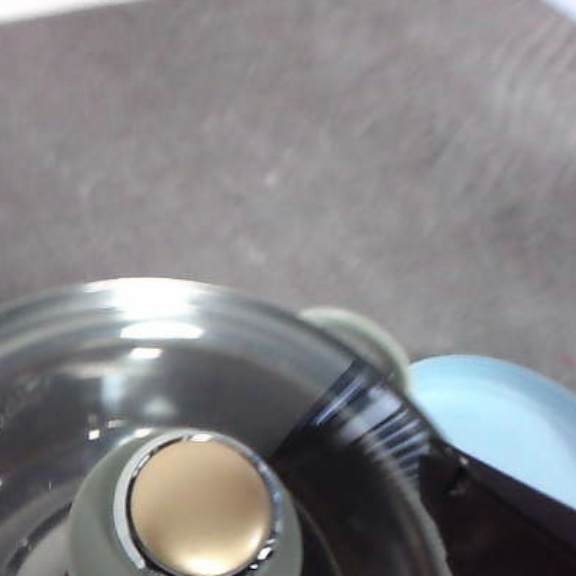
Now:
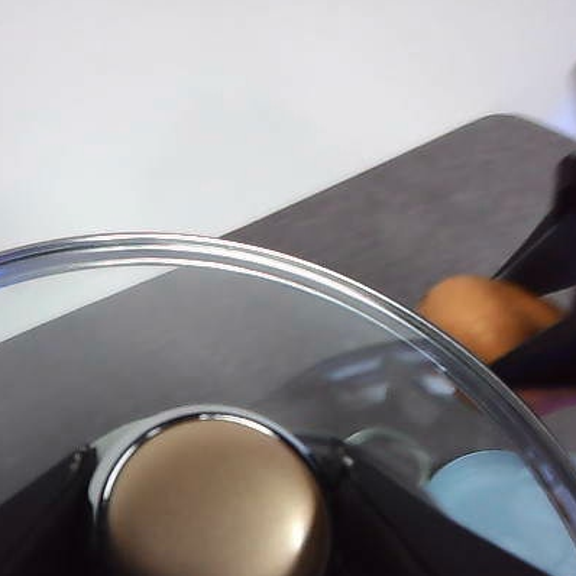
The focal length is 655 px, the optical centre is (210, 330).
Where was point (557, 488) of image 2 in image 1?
moved
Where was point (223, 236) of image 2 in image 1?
[97, 6]
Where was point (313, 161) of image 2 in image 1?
out of view
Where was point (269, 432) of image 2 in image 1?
moved
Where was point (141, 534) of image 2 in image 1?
moved
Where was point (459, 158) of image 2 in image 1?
out of view
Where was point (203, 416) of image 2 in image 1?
moved
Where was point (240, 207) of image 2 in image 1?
out of view
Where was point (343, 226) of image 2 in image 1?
[267, 32]
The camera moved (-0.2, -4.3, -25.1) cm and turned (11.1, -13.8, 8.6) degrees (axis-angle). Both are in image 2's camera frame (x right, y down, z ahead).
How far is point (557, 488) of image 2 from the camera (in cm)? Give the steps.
Match in image 1: it moved, so can't triangulate
Estimated depth ≈ 17.2 cm
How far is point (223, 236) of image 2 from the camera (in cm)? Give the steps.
Match in image 1: (97, 6)
Lens distortion: small
Without the rotation = (97, 6) rotated by (-11.1, 13.8, -8.6) degrees = (224, 163)
Disparity in y = 163 − 236 = -73 px
Pixels from centre = 163 − 330 = -167 px
Depth = (focal length × move down − pixels from centre × move ahead) ÷ disparity = (655 × (-4.3) − (-167) × (-25.1)) ÷ (-73) = (-2816.5 − 4191.7) ÷ (-73) = -7008.2 ÷ (-73) = 96.0 cm
